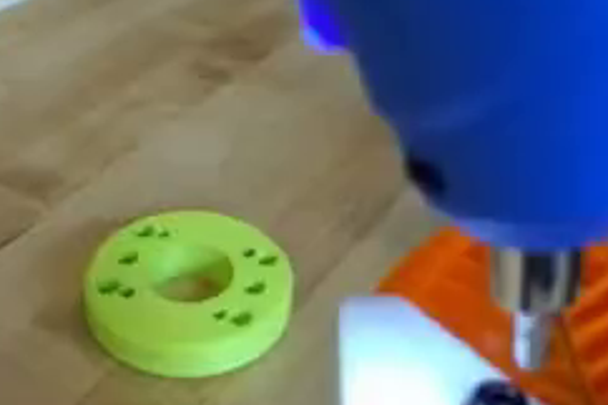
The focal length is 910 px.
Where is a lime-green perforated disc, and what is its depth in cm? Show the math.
Pixel: (189, 275)
Edge pixels: (84, 294), (292, 294)
Apparent span = 292 - 84 = 208 px
Actual span: about 8.8 cm
Depth = focal length * actual span / apparent span = 910 * 8.8 / 208 = 38.5 cm
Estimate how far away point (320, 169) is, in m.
0.50
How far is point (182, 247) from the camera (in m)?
0.41
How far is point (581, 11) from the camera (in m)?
0.09
